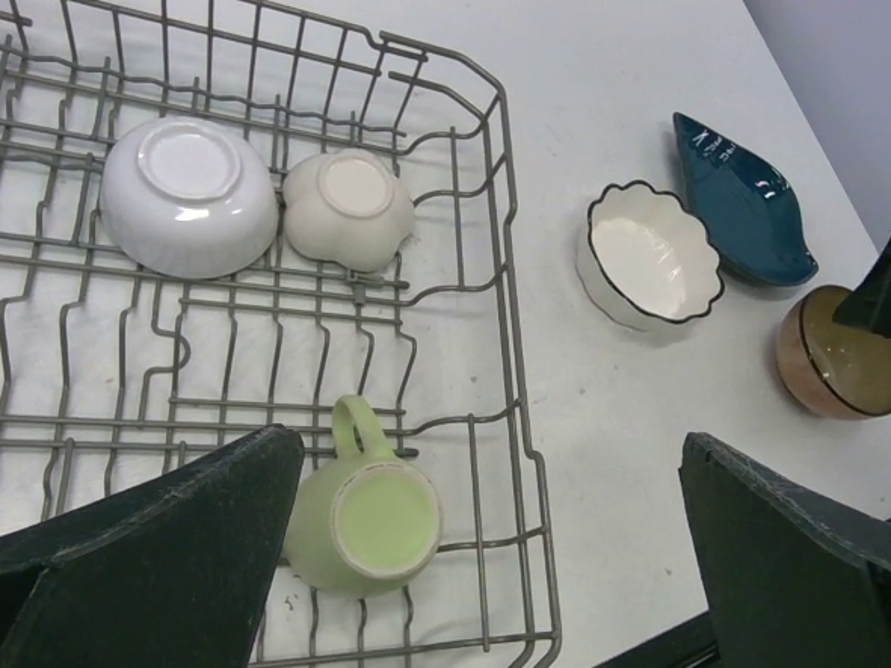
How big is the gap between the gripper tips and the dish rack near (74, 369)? About 35 cm.
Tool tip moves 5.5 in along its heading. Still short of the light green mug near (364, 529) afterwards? No
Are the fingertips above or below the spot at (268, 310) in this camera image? Below.
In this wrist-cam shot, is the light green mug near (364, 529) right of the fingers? No
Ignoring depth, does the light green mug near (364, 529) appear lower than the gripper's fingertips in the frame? Yes.
